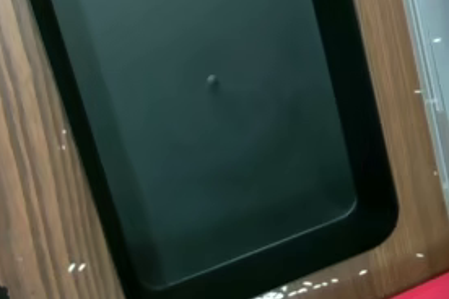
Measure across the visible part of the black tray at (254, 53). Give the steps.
Actual size ≈ 19.6 cm
Endpoints: (67, 113), (357, 21)
Size in the image = √((357 − 67)² + (113 − 21)²) = 304 px
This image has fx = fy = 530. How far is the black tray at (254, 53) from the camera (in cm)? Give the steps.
Distance from the camera = focal length × actual size / size in the image = 530 × 19.6 / 304 = 34.2 cm
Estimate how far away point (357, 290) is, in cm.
40.1
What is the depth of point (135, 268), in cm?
34.9
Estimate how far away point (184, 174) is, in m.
0.354
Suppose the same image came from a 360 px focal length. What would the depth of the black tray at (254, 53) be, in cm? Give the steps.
Distance from the camera = focal length × actual size / size in the image = 360 × 19.6 / 304 = 23.2 cm
